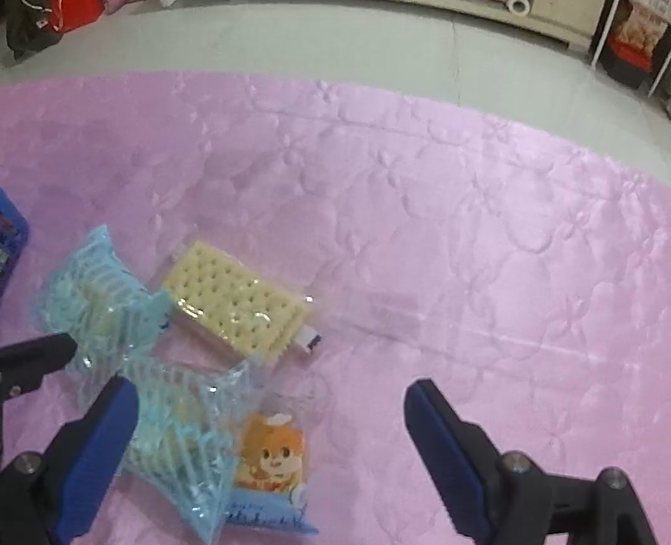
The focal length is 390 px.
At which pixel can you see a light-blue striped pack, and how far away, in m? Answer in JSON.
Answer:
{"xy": [103, 290], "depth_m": 0.179}

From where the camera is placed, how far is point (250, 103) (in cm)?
28.0

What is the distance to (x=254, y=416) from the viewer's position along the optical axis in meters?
0.167

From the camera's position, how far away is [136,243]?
225 millimetres

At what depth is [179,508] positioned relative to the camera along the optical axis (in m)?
0.136

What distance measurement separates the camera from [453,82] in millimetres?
904

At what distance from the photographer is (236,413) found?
16.2 centimetres

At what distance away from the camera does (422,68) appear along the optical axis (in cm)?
92.4

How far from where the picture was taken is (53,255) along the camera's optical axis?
0.222 metres

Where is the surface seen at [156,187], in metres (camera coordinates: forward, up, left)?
(0.246, 0.061, 0.124)

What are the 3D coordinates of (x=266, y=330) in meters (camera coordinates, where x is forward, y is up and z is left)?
(0.193, -0.029, 0.035)

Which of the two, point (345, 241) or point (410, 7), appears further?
point (410, 7)

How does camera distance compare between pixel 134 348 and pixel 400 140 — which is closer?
pixel 134 348

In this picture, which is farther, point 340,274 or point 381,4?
point 381,4

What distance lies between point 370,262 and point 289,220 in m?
0.056

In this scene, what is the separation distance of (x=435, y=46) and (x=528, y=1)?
1.369ft

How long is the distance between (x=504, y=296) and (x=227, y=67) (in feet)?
3.330

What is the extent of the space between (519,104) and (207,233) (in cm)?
96.4
